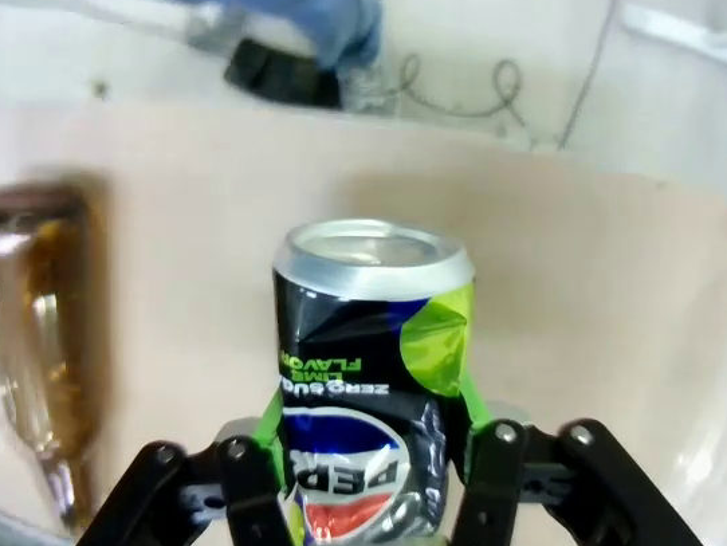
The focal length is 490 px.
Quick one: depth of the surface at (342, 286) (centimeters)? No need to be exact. 11 centimetres
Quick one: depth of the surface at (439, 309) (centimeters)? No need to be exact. 11 centimetres
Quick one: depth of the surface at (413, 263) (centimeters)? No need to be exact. 11 centimetres
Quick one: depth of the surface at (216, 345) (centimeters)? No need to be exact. 20 centimetres
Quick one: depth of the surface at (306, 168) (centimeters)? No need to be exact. 17 centimetres
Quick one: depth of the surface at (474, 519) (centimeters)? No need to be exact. 8 centimetres
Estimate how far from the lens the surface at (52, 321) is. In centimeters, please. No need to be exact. 17 centimetres
